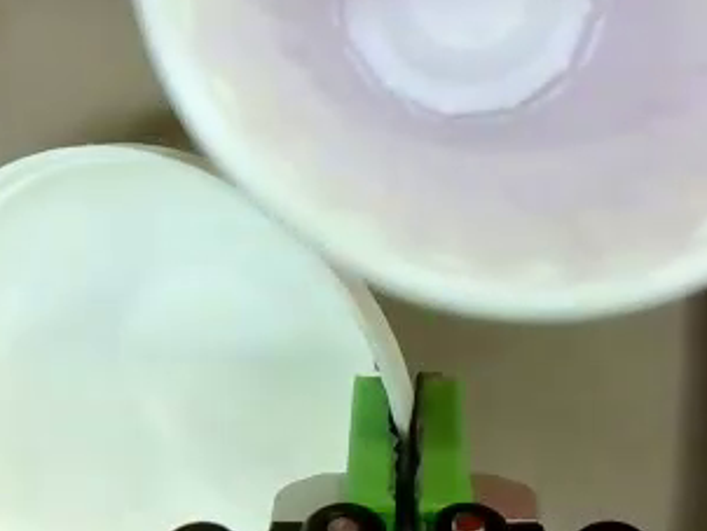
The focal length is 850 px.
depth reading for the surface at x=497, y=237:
4.2 in
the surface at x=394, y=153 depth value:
4.8 in
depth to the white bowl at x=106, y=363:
7.4 in
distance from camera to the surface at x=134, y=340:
7.4 in
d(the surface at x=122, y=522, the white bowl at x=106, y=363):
1.6 in
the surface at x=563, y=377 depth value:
8.4 in
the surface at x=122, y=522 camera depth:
7.7 in
